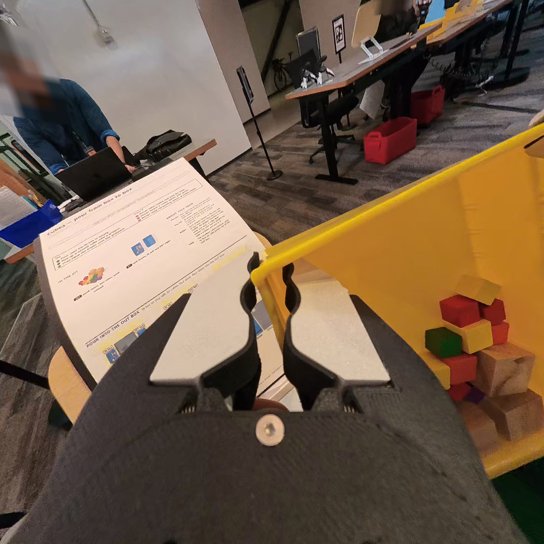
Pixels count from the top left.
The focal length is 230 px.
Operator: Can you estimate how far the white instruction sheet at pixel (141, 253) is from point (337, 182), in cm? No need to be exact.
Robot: About 250 cm.
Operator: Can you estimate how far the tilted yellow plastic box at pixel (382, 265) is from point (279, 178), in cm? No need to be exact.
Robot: About 319 cm.
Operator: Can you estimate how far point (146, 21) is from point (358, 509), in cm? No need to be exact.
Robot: About 487 cm.
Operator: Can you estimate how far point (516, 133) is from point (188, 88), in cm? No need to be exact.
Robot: About 416 cm.
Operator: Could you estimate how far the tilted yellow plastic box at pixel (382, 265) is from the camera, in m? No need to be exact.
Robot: About 0.20 m.
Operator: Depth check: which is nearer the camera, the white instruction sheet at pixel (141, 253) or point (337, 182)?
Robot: The white instruction sheet at pixel (141, 253).
